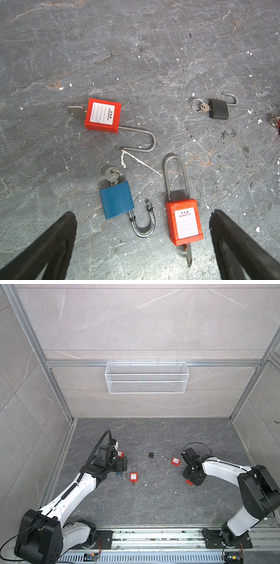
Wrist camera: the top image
* **the blue padlock at (116, 200) forward distance from tips along the gripper's axis:** 3.2 inches
* **the blue padlock at (116, 200) lateral position vs fingertips:** left 1.3 inches
